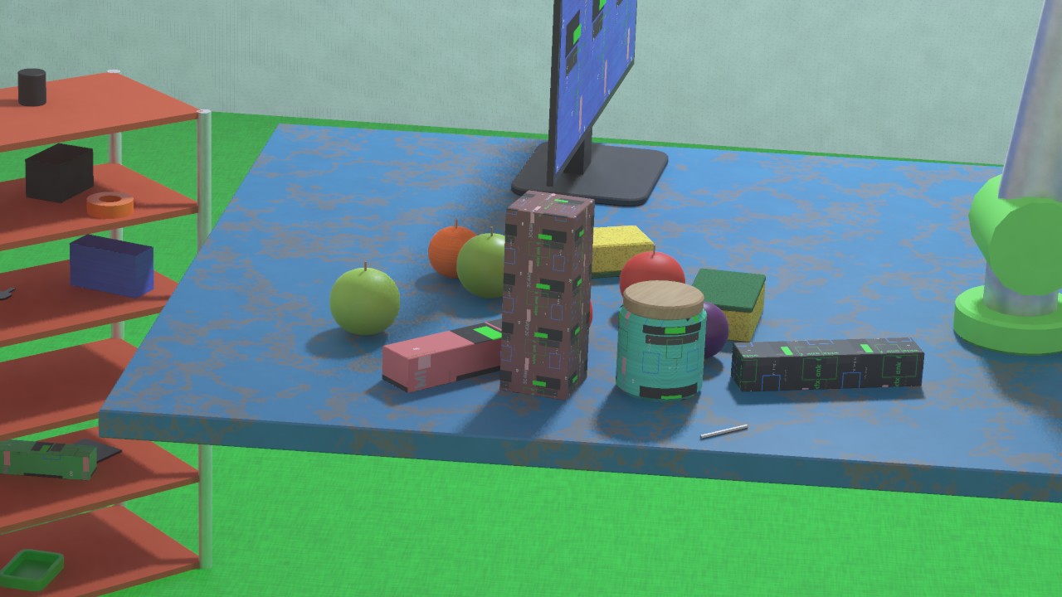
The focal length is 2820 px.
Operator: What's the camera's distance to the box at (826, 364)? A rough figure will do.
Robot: Its depth is about 9 ft.
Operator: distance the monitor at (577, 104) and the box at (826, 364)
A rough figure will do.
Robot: roughly 2 ft
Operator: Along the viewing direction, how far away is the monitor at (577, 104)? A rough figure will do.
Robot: 11 ft from the camera.
